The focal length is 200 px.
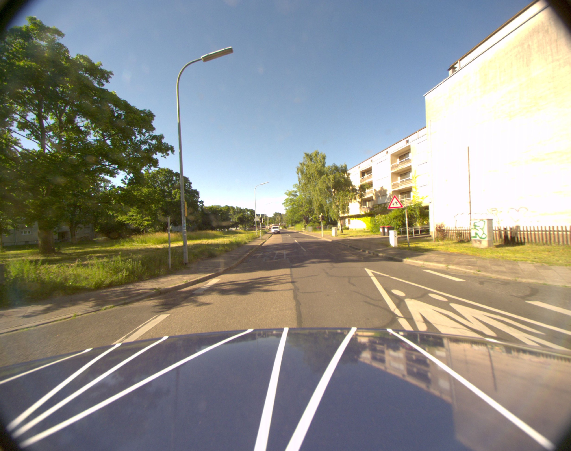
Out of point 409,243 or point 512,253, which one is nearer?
point 512,253

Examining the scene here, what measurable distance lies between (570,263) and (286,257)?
33.7 ft

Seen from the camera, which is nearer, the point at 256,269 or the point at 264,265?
the point at 256,269

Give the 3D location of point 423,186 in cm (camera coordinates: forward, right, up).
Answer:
(2521, 1728, 513)

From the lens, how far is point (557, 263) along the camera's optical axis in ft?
21.1

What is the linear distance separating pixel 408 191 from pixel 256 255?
1040 inches

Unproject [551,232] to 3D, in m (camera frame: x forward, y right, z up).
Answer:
(8.64, 11.41, -0.21)

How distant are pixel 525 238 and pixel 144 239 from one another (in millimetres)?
26950

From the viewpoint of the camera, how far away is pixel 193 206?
4439 centimetres

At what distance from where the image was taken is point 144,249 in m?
15.3

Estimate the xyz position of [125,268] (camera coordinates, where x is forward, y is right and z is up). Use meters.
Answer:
(6.40, -5.16, -1.29)

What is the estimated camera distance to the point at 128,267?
6639 mm

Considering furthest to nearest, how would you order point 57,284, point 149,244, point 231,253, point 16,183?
point 149,244, point 231,253, point 16,183, point 57,284

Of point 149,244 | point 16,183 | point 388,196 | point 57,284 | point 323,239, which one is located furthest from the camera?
point 388,196

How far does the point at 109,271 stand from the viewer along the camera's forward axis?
21.1 feet

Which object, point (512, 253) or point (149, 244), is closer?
point (512, 253)

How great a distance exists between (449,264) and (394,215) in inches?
610

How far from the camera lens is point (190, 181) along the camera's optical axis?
49.5m

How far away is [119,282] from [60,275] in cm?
175

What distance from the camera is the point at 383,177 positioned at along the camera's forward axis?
3226 cm

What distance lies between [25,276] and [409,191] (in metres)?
35.1

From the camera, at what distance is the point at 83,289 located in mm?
5370

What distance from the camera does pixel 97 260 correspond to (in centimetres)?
1036
